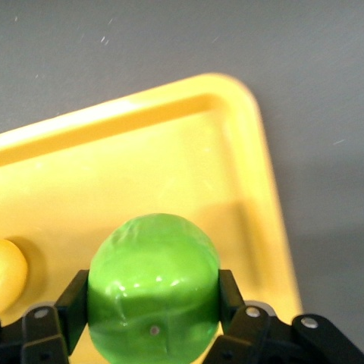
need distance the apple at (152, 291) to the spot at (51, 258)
18.9 cm

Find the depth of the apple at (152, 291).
12.6 cm

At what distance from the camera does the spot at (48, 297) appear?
28.1 cm

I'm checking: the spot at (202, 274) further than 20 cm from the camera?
no

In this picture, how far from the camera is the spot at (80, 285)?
13.6 cm

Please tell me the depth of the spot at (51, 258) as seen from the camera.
27.4 cm

